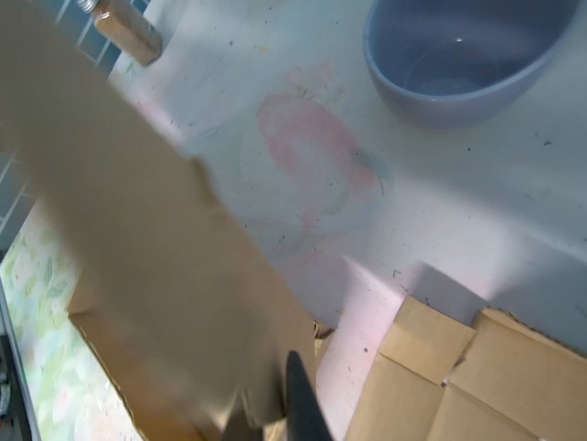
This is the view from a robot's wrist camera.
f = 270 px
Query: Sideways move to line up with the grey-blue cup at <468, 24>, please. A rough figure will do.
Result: Right 16 cm.
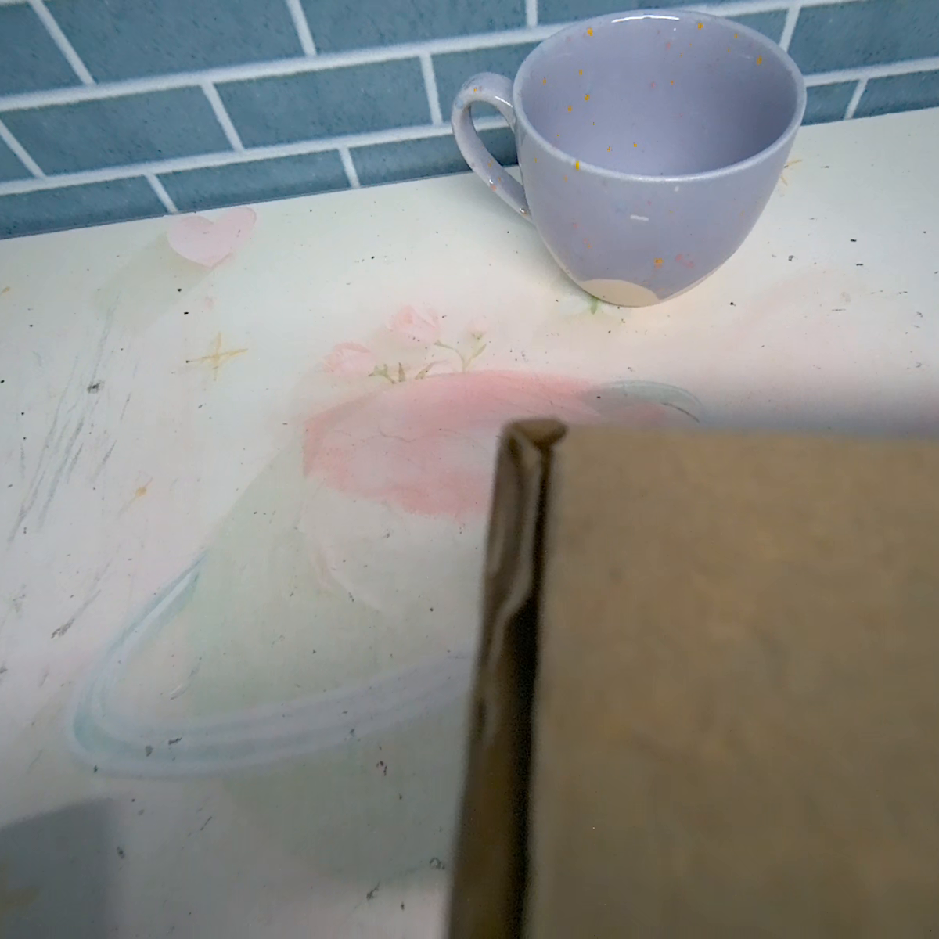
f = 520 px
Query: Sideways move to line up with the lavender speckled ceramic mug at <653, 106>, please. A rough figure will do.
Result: Right 6 cm.
